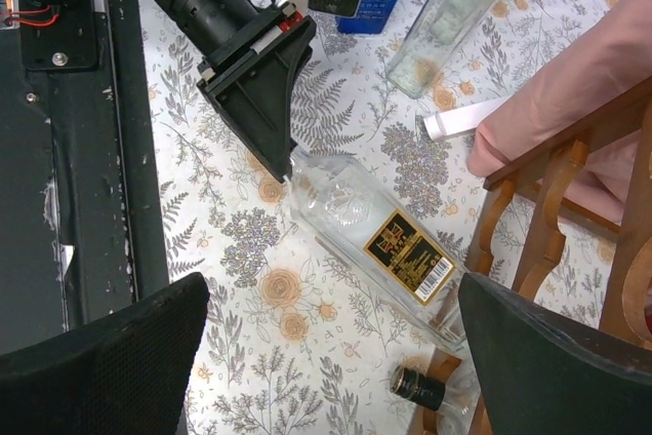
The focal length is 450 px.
range to the bottle at 373,237 from gripper tips (cm) ... 21.3
